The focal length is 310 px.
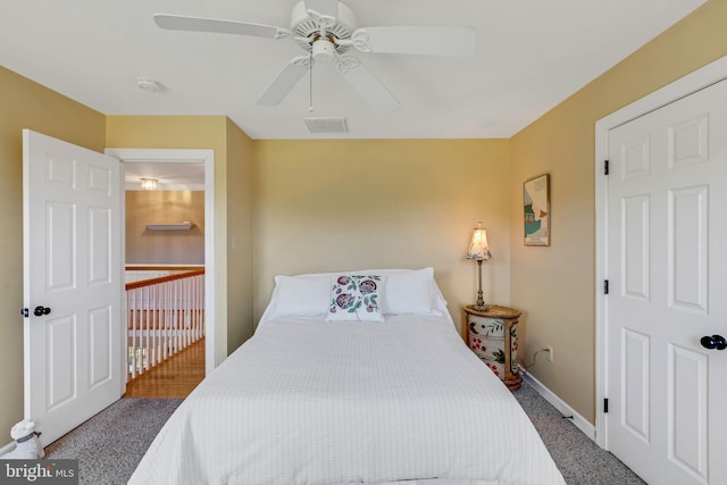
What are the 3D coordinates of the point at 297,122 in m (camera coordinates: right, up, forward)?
(-0.59, 1.07, 2.77)

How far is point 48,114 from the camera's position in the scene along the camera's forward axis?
2.16 meters

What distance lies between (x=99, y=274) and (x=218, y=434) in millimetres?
1901

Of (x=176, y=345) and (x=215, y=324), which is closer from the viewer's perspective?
(x=215, y=324)

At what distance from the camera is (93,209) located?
2.33m

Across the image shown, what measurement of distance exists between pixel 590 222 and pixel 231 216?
2772mm

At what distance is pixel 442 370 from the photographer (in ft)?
5.03

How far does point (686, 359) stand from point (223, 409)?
2147 millimetres

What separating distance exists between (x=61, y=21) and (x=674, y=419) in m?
3.58

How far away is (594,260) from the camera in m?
2.05

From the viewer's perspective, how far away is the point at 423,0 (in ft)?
4.49

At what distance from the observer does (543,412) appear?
7.75 feet

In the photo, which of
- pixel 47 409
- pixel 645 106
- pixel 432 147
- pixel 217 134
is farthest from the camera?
pixel 432 147

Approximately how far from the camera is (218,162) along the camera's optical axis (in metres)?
2.64

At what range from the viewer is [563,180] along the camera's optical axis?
2375mm

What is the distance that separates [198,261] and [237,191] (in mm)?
3335

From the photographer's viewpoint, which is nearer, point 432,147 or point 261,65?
point 261,65

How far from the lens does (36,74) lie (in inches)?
77.9

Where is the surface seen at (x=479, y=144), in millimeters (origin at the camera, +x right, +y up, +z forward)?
(1207, 1013, 3217)

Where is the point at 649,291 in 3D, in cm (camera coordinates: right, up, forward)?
(155, -26, 168)

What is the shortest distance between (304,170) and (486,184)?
1894mm

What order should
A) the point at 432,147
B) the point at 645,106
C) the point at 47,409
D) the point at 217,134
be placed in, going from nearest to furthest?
the point at 645,106 < the point at 47,409 < the point at 217,134 < the point at 432,147

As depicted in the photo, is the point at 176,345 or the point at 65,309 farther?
the point at 176,345
